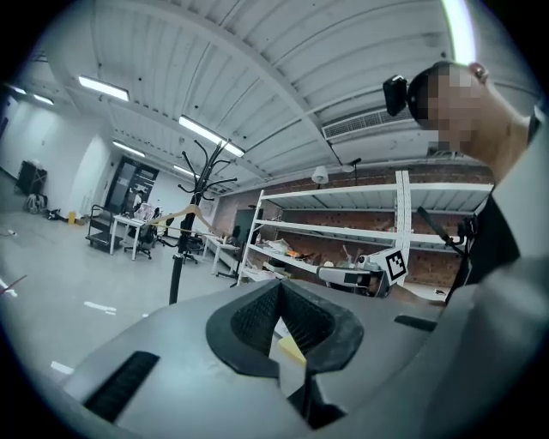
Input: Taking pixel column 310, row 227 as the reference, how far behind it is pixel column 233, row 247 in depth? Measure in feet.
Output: 6
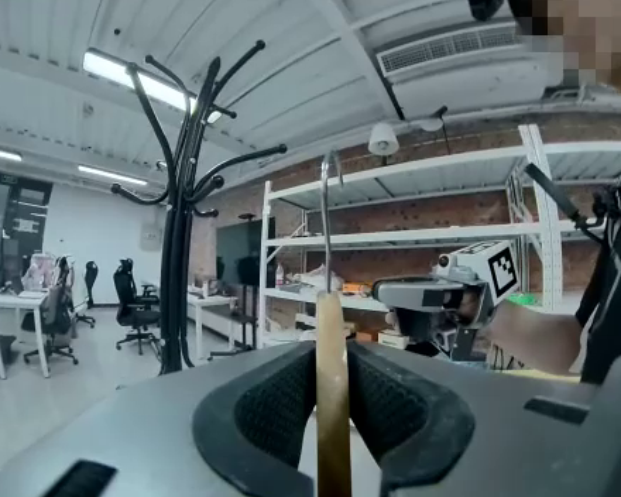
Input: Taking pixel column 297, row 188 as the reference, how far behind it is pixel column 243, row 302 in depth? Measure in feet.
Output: 3
